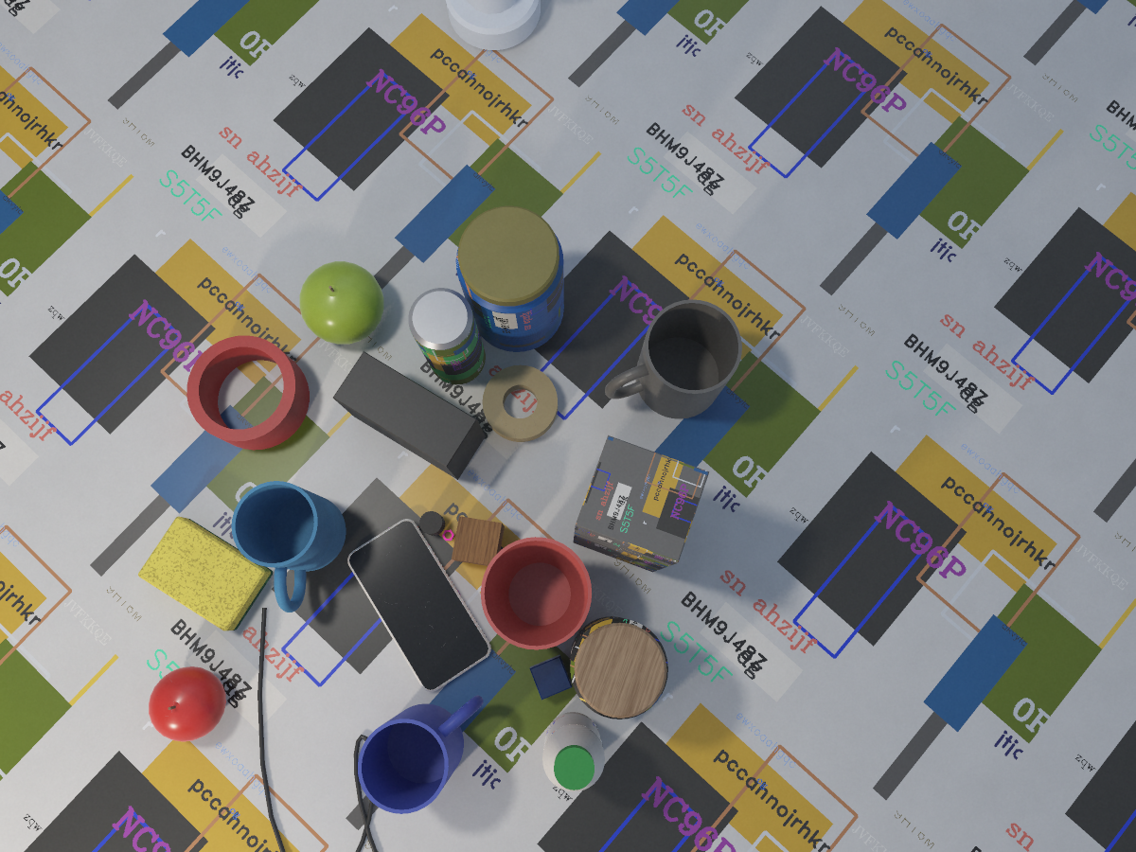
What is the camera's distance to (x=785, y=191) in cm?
94.4

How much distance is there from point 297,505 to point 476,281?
11.11 inches

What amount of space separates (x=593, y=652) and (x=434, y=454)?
8.52 inches

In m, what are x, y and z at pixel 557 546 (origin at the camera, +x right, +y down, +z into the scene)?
(-0.009, 0.098, 0.779)

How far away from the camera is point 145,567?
0.85 m

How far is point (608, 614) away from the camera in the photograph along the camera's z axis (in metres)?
0.87

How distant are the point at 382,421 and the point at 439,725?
0.836ft

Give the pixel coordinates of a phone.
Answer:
(418, 605)

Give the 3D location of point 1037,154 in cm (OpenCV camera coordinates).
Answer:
(46.7, -27.0, 95.1)

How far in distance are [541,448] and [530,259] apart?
19.8cm

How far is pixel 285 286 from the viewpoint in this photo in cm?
92.5

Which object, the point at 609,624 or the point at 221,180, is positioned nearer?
the point at 609,624

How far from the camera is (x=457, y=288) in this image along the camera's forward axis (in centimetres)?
92.5

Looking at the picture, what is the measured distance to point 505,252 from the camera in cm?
77.4

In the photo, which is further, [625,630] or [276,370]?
[276,370]

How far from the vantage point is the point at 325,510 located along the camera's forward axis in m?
0.82

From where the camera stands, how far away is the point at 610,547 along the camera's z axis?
0.77 meters

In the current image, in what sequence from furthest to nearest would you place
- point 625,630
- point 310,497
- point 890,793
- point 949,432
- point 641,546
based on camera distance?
1. point 949,432
2. point 890,793
3. point 310,497
4. point 625,630
5. point 641,546

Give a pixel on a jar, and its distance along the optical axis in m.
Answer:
(512,277), 0.770 m
